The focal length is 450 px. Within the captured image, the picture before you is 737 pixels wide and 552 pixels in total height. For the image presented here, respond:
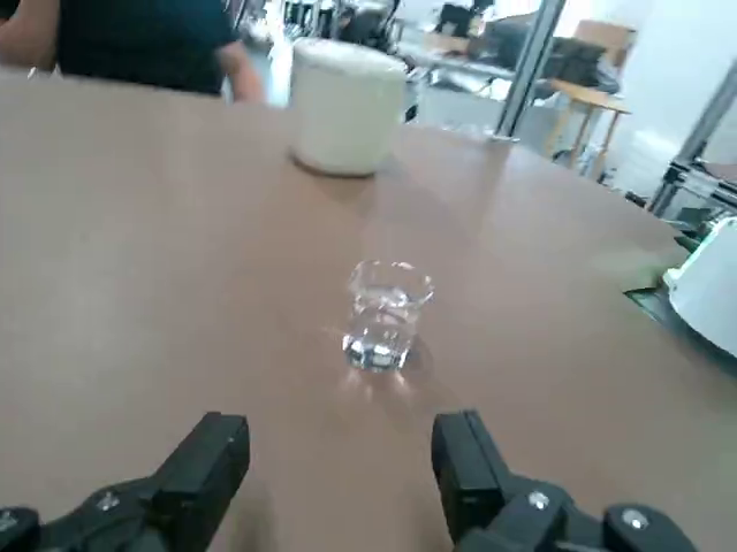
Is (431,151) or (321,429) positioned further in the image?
(431,151)

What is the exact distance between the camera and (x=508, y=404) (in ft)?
0.96

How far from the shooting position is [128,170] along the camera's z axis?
1.489ft

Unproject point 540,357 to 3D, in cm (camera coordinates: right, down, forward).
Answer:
(12.9, 5.9, 34.1)

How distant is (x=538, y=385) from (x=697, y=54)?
3916 mm

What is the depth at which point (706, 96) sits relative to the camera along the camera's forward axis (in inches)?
119.41

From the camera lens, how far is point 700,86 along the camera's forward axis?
10.079ft

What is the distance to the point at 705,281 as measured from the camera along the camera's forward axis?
0.41m

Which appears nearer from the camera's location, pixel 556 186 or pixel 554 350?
pixel 554 350

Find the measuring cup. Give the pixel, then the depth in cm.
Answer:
(386, 313), 27.6 cm

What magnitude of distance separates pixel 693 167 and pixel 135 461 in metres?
1.50

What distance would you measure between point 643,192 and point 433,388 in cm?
382.5

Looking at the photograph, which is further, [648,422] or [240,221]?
[240,221]

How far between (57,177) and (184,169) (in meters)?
0.12

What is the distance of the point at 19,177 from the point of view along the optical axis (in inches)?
15.61

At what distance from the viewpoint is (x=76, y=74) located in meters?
1.04

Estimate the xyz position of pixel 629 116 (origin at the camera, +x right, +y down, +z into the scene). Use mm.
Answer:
(2100, -1342, 3605)

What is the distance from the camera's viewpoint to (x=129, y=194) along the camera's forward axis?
1.357 ft
